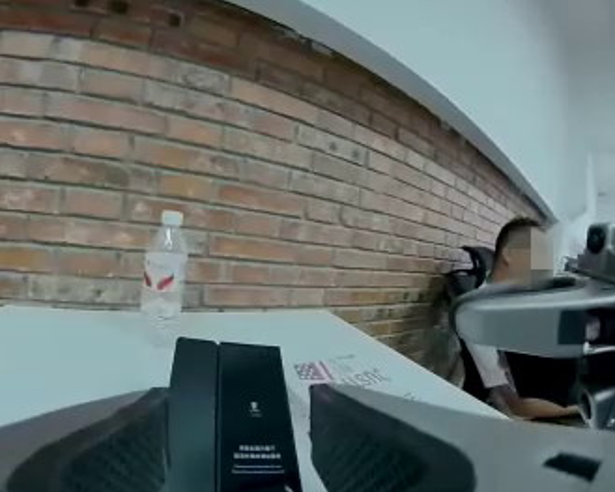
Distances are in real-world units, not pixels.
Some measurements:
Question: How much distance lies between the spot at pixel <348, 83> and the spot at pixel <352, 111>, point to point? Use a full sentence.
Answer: As the crow flies, the spot at pixel <348, 83> to the spot at pixel <352, 111> is 7.9 centimetres.

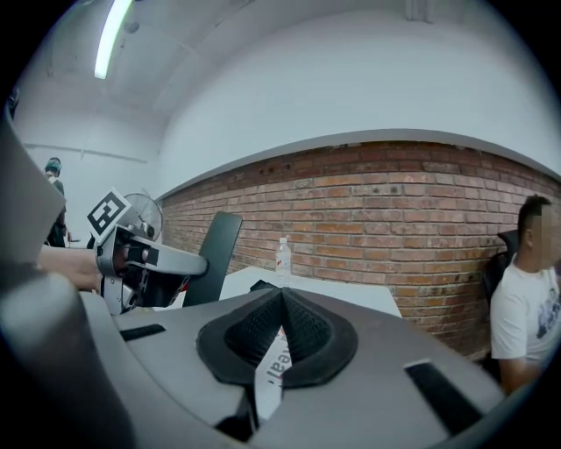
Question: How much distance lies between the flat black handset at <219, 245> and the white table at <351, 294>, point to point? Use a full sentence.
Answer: As the crow flies, the flat black handset at <219, 245> to the white table at <351, 294> is 56.0 centimetres.

